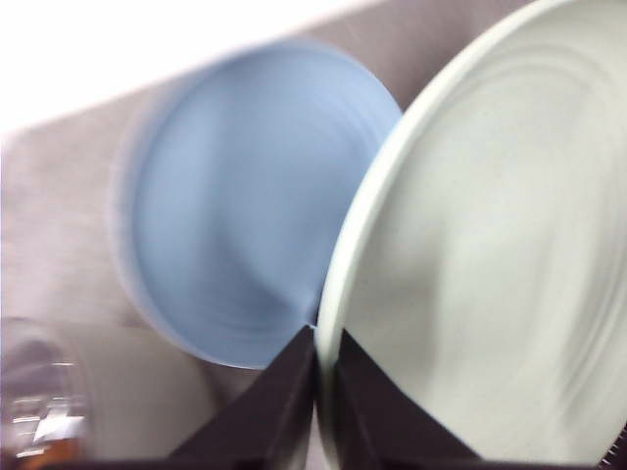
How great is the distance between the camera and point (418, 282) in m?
0.145

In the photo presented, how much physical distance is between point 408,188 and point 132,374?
0.906 ft

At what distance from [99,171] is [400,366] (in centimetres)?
59.3

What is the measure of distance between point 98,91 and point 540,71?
68.7 cm

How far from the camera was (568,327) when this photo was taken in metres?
0.191

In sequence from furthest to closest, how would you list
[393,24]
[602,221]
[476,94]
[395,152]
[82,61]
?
[82,61]
[393,24]
[602,221]
[476,94]
[395,152]

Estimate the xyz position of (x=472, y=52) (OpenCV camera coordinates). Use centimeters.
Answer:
(3.4, -4.1, 10.0)

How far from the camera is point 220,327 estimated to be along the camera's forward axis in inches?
11.06

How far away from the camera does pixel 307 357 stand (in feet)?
0.338

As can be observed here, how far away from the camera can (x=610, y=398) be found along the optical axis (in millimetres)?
201

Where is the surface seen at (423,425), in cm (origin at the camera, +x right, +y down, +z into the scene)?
(1.7, 3.3, 7.6)

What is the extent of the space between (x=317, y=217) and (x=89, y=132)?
52.0cm

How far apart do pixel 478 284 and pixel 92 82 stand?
0.667m

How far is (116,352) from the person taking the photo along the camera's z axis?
12.83 inches

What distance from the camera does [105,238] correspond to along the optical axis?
1.847 feet

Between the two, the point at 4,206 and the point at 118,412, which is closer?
the point at 118,412

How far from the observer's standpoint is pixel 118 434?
0.280m

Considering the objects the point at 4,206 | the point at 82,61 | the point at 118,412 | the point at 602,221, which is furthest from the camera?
the point at 4,206

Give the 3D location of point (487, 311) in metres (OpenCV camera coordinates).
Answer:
(0.062, 0.029, 0.168)

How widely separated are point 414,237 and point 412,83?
0.915 feet

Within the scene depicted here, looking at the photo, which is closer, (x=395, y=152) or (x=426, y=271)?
(x=395, y=152)

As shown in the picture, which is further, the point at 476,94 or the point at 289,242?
the point at 289,242

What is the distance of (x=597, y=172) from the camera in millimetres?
172
